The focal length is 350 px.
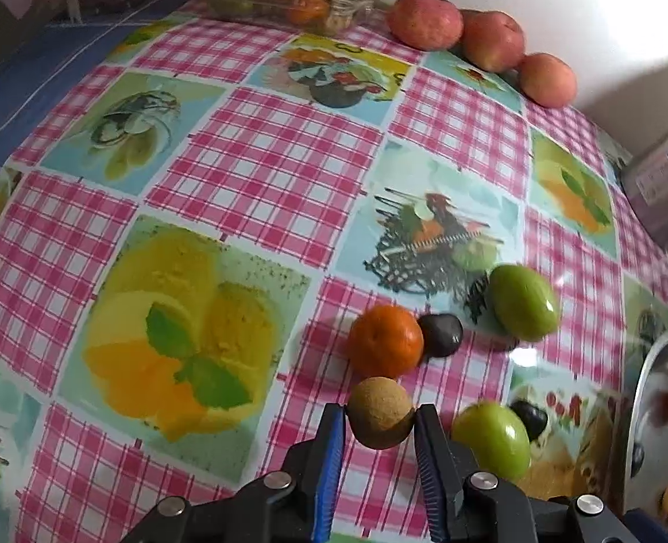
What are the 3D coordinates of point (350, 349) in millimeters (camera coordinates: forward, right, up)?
(165, 8, -37)

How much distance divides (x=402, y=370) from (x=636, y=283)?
0.281 m

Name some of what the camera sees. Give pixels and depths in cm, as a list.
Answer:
- small round brown fruit (381, 412): 11.0 cm

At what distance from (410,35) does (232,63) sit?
0.604 feet

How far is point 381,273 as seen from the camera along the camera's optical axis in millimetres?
204

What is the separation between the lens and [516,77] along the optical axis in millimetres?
357

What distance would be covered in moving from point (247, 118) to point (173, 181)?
72mm

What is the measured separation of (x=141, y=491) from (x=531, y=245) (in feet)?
0.980

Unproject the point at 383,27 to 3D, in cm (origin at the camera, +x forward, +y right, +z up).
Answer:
(34.0, 4.7, 29.0)

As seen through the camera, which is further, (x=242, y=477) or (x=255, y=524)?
(x=242, y=477)

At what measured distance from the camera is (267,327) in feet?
0.591

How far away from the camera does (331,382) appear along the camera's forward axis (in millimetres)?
174

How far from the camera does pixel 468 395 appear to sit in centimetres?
18.2

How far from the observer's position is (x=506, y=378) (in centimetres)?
19.0

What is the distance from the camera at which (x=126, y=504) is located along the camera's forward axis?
127 millimetres

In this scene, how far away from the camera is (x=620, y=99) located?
1.056ft

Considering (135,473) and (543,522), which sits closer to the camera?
(543,522)

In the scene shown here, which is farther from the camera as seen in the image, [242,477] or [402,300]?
[402,300]
